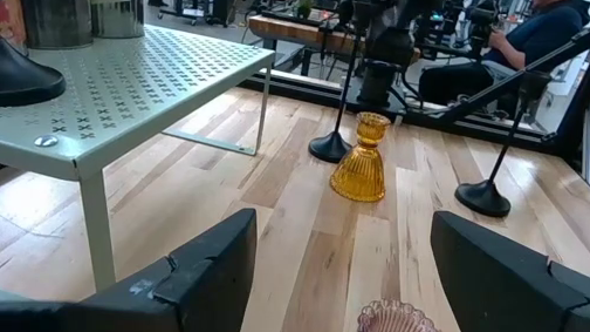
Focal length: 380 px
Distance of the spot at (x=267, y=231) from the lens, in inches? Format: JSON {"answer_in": 15.3}
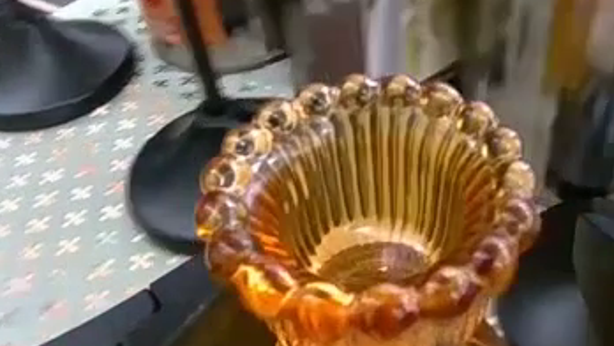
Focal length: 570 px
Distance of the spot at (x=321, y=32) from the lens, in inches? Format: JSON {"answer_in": 7.5}
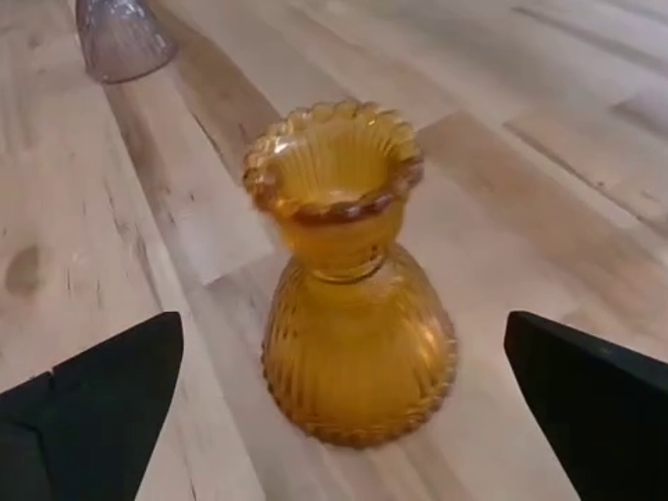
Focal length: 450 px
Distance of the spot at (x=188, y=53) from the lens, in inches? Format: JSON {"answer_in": 13.2}
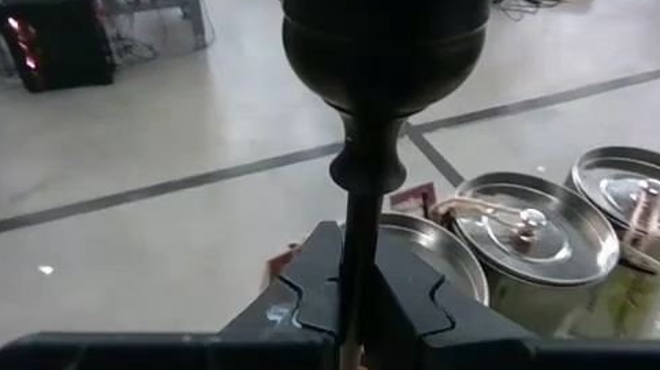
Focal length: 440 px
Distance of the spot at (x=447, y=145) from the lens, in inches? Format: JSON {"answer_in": 87.6}
